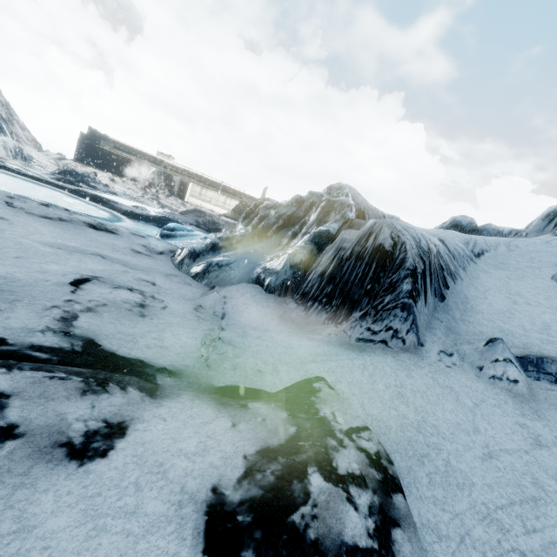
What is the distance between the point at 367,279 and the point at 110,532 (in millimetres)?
5046

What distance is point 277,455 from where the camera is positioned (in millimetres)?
2479

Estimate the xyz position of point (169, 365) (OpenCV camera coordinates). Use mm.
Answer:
(-1445, 1145, 3684)

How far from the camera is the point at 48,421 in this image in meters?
2.05

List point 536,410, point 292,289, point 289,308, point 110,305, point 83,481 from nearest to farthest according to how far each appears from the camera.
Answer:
point 83,481, point 536,410, point 110,305, point 289,308, point 292,289

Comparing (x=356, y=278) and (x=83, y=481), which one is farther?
(x=356, y=278)

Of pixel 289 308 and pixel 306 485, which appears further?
pixel 289 308

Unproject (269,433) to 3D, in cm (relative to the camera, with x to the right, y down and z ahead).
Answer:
(-9, 153, 274)

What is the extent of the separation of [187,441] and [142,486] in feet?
1.63

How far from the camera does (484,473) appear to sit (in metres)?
2.76

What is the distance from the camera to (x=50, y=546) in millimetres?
1500

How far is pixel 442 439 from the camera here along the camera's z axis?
10.1ft

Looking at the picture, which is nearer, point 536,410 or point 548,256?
point 536,410

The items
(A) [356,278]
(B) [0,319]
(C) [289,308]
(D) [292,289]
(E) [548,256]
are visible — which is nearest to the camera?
(B) [0,319]

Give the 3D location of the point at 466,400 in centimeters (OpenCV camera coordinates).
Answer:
(248, 161, 368)

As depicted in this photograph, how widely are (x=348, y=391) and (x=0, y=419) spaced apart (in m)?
3.36

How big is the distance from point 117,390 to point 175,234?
11.5 m

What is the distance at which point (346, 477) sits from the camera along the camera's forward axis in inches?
94.7

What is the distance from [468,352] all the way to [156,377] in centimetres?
470

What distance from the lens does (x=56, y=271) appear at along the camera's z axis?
535 centimetres

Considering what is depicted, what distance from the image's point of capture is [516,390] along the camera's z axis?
13.0 feet

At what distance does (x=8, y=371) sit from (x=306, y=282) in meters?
5.55

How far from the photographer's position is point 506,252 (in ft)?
30.9
